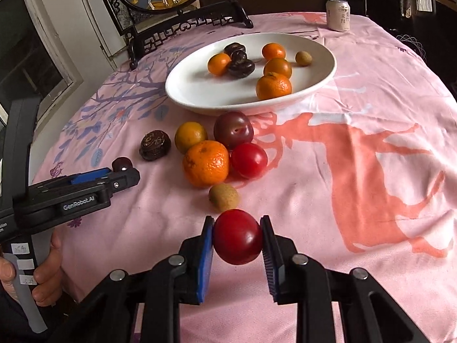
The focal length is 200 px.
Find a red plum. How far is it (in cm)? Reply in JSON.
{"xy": [237, 237], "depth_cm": 10.2}
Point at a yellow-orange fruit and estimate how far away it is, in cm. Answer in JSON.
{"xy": [191, 135], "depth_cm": 19.5}
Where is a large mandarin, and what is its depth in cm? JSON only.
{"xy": [205, 163], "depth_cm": 16.6}
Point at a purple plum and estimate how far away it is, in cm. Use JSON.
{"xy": [233, 129], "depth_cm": 18.4}
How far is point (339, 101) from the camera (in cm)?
21.9
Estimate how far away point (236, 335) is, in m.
0.101
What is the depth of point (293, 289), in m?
0.065
